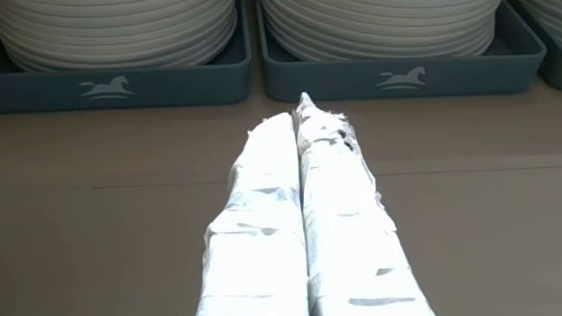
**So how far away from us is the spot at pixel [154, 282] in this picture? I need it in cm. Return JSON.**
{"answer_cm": 53.8}

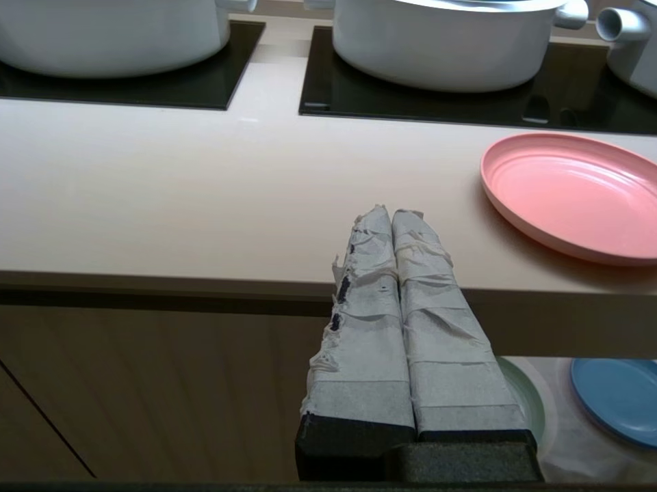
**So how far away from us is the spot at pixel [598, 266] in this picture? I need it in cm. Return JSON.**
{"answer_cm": 34.7}

